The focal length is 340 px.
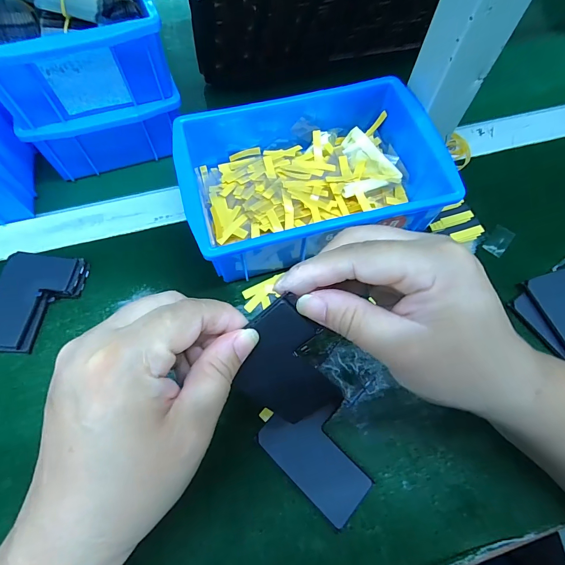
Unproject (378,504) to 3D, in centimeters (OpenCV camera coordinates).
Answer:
(6.1, 14.2, 21.9)

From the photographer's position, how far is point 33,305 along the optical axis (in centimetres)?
26.2

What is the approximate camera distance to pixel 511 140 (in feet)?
1.187

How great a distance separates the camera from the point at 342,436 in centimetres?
23.5

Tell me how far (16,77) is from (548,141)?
0.488 meters

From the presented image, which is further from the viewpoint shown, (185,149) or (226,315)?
(185,149)

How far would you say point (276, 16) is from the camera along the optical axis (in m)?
0.303

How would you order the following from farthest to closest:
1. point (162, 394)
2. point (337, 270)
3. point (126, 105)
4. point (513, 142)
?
point (513, 142) → point (126, 105) → point (337, 270) → point (162, 394)

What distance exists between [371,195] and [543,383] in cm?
19.9

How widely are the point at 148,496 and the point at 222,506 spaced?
11.8cm

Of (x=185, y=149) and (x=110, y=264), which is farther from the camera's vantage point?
(x=110, y=264)

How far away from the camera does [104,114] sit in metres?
0.284

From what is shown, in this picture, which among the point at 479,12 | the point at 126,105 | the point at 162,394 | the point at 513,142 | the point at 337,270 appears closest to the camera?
the point at 162,394

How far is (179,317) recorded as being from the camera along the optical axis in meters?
0.140

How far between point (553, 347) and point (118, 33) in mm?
393

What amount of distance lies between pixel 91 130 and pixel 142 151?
1.87 inches

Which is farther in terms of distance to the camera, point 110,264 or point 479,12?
point 110,264

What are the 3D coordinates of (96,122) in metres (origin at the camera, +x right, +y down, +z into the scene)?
(-0.156, -0.134, 0.285)

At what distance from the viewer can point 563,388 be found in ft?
0.500

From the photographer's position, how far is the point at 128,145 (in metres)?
0.317

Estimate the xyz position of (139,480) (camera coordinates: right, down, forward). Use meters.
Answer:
(-0.049, 0.068, 0.117)

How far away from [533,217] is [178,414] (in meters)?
0.351

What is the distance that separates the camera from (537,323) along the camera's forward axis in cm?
27.0
